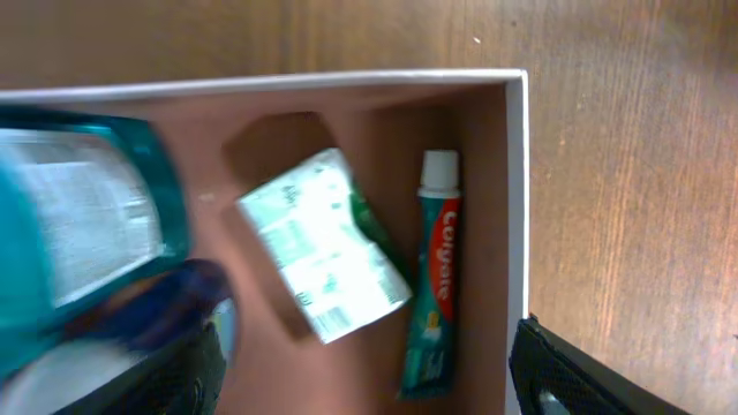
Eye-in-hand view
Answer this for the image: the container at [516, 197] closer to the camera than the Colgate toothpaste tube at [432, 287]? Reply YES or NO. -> YES
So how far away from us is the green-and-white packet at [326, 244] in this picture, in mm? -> 175 mm
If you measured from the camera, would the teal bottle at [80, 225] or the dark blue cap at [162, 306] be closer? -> the teal bottle
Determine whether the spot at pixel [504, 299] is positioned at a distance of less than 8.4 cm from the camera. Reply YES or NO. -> NO
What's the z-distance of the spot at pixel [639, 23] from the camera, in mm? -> 193 mm
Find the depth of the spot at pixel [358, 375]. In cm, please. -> 22 cm
